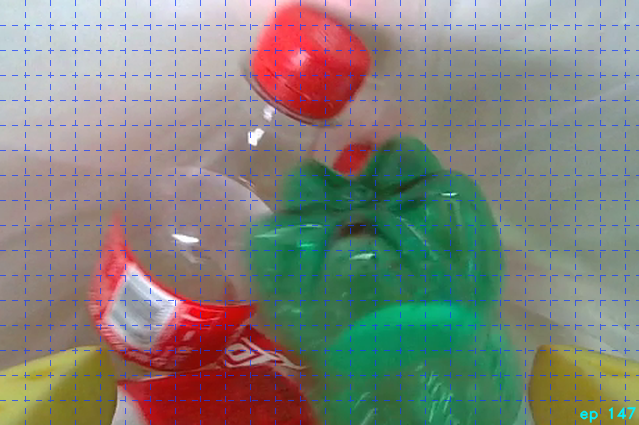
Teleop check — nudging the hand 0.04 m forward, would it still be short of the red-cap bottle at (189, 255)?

Yes.

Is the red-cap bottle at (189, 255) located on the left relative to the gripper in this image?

Yes.

